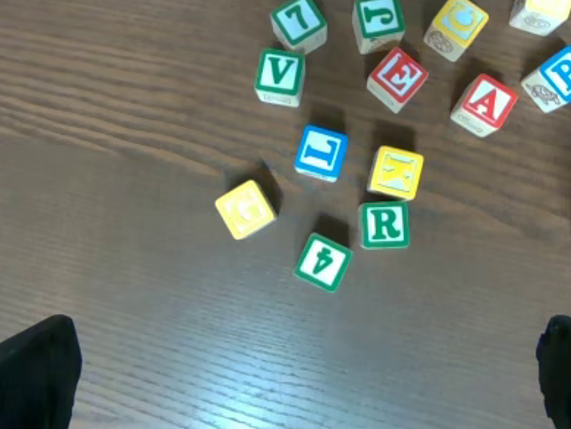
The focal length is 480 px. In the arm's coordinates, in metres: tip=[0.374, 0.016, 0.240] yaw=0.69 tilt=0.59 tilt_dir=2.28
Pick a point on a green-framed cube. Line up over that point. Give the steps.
Green-framed cube: at (279, 74)
Spot straight below the gripper: (305, 272)
Offset right in the image ~ -0.018 m
Offset up in the image ~ 0.133 m
Image right, in the arm's axes = (cos(yaw), sin(yaw)) = (cos(0.69), sin(0.69)) = (0.771, 0.637)
Image up, in the arm's axes = (-sin(yaw), cos(yaw)) = (-0.637, 0.771)
Move = offset right * image right + offset up * image up = -0.018 * (0.771, 0.637) + 0.133 * (-0.637, 0.771) = (-0.099, 0.091) m
Target = tip + move = (0.374, 0.016) + (-0.099, 0.091) = (0.275, 0.107) m
Length of the move = sqrt((-0.099)**2 + 0.091**2) = 0.134 m
Already lined up (within 0.02 m)? 0.134 >= 0.02, so no
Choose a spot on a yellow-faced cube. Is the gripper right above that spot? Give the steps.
Yellow-faced cube: at (244, 206)
Spot straight below the gripper: (305, 272)
Offset right in the image ~ -0.041 m
Offset up in the image ~ 0.043 m
Image right, in the arm's axes = (cos(yaw), sin(yaw)) = (cos(0.69), sin(0.69)) = (0.771, 0.637)
Image up, in the arm's axes = (-sin(yaw), cos(yaw)) = (-0.637, 0.771)
Move = offset right * image right + offset up * image up = -0.041 * (0.771, 0.637) + 0.043 * (-0.637, 0.771) = (-0.059, 0.007) m
Target = tip + move = (0.374, 0.016) + (-0.059, 0.007) = (0.315, 0.023) m
Length of the move = sqrt((-0.059)**2 + 0.007**2) = 0.059 m
Lined up (within 0.02 m)? 0.059 >= 0.02, so no
